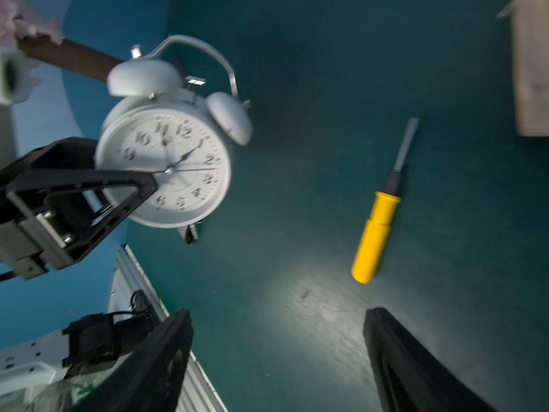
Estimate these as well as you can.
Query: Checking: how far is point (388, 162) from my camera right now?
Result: 21.9cm
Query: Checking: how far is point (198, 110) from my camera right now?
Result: 19.2cm
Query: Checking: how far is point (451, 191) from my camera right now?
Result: 18.6cm
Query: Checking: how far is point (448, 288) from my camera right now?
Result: 18.5cm
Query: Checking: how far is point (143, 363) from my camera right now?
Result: 7.2cm
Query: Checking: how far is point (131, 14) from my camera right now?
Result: 54.7cm
